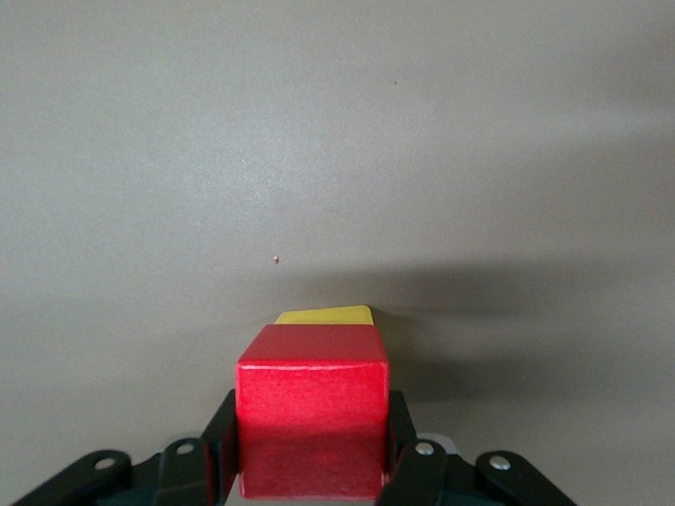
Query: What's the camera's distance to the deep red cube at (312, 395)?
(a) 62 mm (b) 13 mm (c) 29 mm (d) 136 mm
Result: d
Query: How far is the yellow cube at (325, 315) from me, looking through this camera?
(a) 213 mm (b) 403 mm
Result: a
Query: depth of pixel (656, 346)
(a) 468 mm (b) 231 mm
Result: b
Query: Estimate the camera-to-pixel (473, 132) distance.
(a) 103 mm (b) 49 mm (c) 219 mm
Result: c
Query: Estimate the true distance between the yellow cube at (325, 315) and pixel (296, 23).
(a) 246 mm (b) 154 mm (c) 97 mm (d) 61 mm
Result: b
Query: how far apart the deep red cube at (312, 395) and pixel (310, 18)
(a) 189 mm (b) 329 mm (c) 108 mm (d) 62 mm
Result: a
